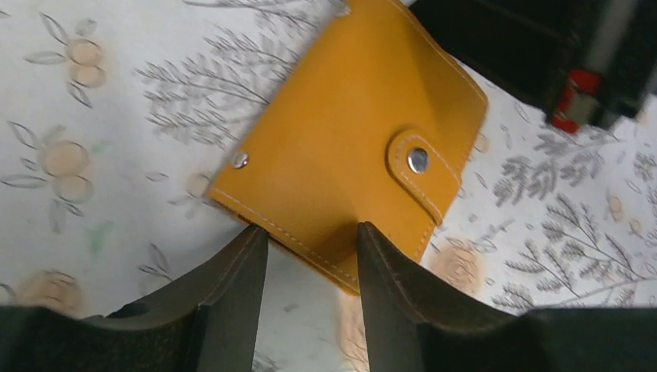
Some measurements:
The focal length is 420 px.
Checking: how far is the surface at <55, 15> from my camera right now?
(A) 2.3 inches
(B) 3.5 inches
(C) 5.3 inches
(C)
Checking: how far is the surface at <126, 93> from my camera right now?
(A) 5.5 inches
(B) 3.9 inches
(A)
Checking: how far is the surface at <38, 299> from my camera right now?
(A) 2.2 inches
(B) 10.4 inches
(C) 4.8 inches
(C)
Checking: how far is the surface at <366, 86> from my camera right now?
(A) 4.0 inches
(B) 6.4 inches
(B)
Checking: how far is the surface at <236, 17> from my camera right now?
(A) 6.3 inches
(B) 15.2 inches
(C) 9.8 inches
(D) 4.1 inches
(A)
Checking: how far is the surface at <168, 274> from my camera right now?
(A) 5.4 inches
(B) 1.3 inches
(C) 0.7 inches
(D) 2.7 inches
(A)
